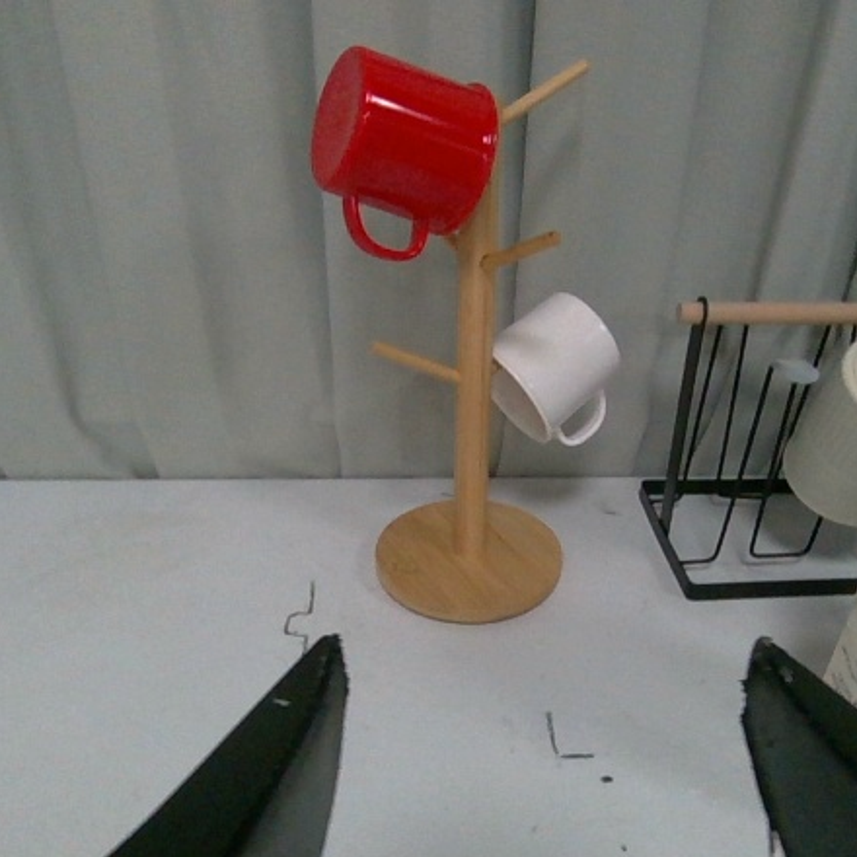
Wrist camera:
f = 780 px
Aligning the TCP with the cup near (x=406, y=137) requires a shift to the left.
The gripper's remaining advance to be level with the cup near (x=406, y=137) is 29 cm.
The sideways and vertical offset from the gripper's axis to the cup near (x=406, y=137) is 3 cm left and 3 cm up.
